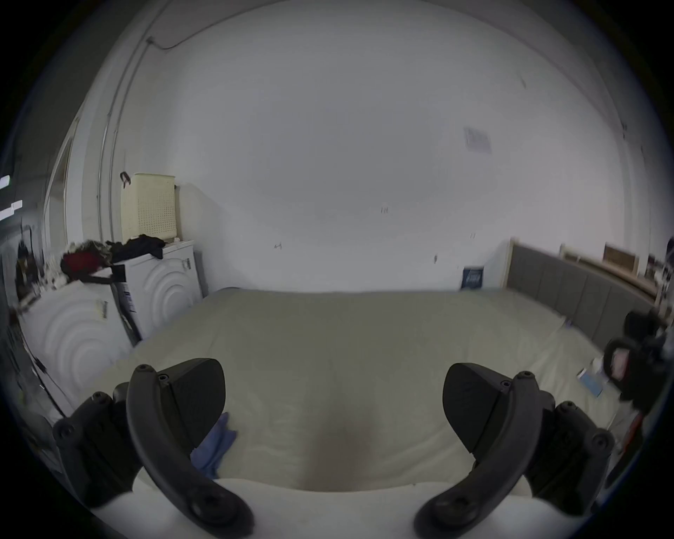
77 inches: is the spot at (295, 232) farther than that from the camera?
No

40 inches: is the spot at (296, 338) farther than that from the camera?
No

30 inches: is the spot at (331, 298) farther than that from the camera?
Yes

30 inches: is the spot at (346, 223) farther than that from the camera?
Yes

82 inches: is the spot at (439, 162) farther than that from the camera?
No

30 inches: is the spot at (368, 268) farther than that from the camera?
Yes

